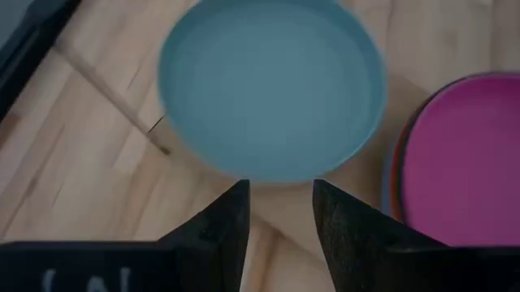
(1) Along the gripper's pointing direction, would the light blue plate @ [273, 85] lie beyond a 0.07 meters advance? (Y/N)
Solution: Y
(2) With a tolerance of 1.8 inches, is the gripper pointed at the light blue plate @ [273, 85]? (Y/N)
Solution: Y
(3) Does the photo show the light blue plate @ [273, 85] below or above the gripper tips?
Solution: above
